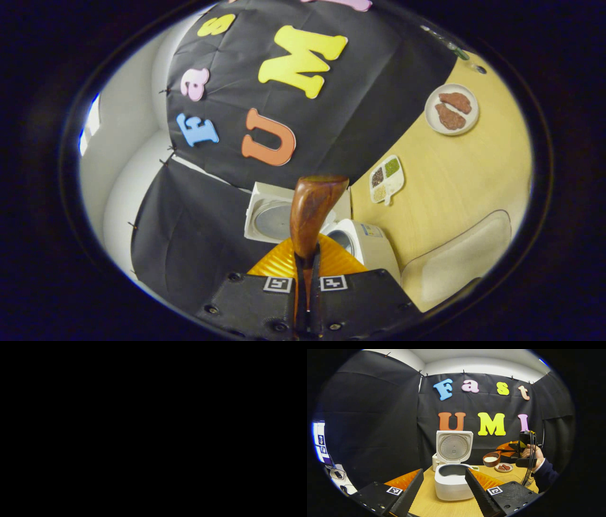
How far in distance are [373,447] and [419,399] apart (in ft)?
2.721

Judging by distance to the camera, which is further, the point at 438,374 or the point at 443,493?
the point at 438,374

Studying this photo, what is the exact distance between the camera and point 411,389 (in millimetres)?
819

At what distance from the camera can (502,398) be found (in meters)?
0.934

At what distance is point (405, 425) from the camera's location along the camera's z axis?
80.5 cm

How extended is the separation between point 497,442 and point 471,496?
0.774 metres

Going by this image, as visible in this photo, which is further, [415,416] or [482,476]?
[415,416]

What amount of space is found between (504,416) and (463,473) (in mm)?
875

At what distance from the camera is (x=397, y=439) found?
71.5 centimetres

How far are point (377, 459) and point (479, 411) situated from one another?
1199 millimetres

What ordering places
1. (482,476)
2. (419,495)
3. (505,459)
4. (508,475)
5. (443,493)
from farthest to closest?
(505,459) > (508,475) > (419,495) > (443,493) > (482,476)

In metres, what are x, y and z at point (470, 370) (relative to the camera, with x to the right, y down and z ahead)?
(0.241, -1.049, 0.961)

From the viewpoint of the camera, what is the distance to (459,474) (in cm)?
51.2

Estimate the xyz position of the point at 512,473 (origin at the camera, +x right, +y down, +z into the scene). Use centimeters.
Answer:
(51.2, 40.2, 57.7)

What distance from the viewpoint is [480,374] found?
0.939 m

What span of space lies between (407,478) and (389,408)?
2.688 ft

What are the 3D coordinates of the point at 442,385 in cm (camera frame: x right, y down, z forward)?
(-16.7, -72.1, 98.1)

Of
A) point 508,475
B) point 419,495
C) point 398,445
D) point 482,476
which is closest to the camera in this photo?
point 482,476

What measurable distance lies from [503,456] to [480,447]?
0.338 meters

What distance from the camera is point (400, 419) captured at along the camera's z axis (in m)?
0.740

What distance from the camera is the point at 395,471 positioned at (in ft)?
2.123

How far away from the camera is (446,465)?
0.489 metres

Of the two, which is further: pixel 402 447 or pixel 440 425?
pixel 440 425
